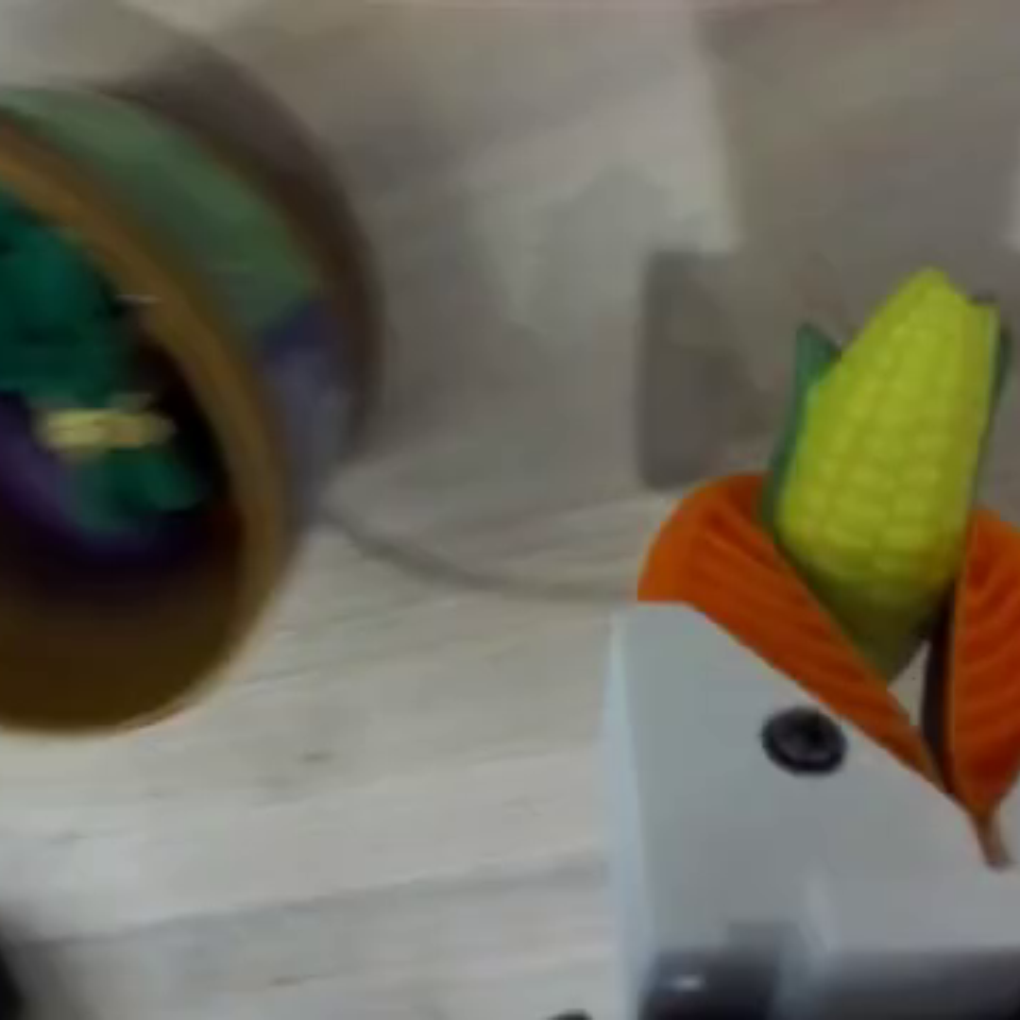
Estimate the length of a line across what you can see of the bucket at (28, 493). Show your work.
Actual span ≈ 14.1 cm
Edges: (28, 92), (28, 729)
Apparent span = 729 - 92 = 637 px
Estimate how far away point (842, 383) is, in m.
0.179
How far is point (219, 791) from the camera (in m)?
0.356
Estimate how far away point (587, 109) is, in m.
0.253
